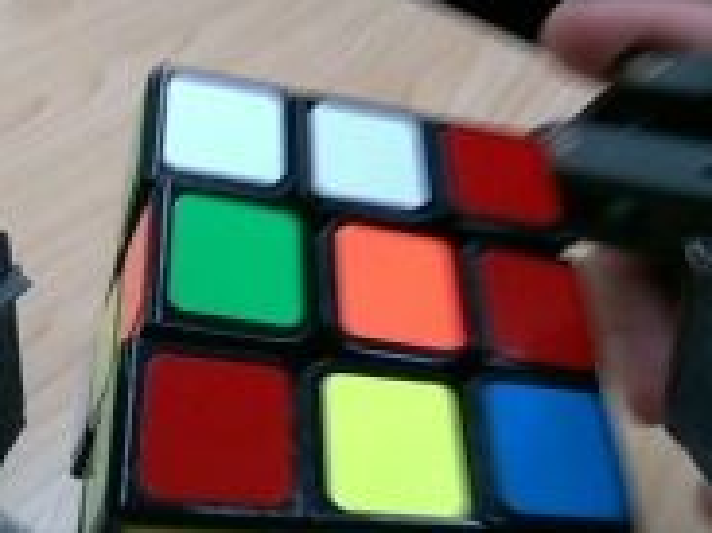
need distance the spot at pixel column 710, row 48 to the spot at pixel column 33, row 247
Use centimetres. Return JSON.
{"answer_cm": 21.3}
is the spot at pixel column 33, row 247 nearer to camera compared to the spot at pixel column 710, row 48
Return JSON.
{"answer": false}
Compute the depth of the spot at pixel column 75, row 499 in camera coordinates. Use centimetres. Return JSON.
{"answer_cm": 21.1}
Compute the depth of the spot at pixel column 647, row 445 in camera coordinates. Use centimetres. Return JSON.
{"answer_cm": 28.0}
Please determine how far apart the spot at pixel column 75, row 499 and the spot at pixel column 177, row 363 are. Use centimetres. Return JSON.
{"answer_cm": 14.8}
Please determine how far apart the spot at pixel column 157, row 355 and the spot at pixel column 157, row 464 are. Use centimetres. Return JSON.
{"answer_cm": 1.1}
Along the viewing direction, how far away is the spot at pixel column 177, row 363? Use centimetres. Return JSON.
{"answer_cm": 8.3}
Under 5.7 cm from the camera, the spot at pixel column 157, row 355? Return JSON.
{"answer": false}
